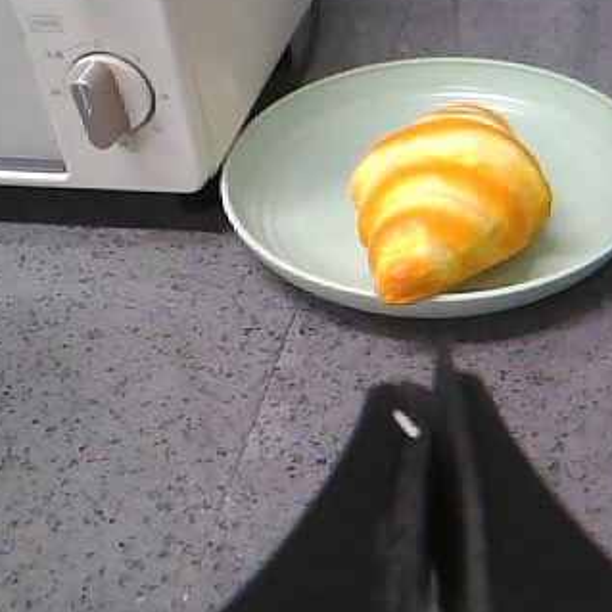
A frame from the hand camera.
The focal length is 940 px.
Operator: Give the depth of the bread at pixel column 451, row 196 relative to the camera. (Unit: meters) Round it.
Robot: 0.36 meters
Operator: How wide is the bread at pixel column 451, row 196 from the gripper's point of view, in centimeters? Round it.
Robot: 8 centimeters
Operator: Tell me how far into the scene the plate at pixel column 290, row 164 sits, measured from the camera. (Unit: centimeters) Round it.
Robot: 46 centimeters
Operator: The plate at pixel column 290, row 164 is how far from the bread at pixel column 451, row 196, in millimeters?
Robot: 129 millimeters
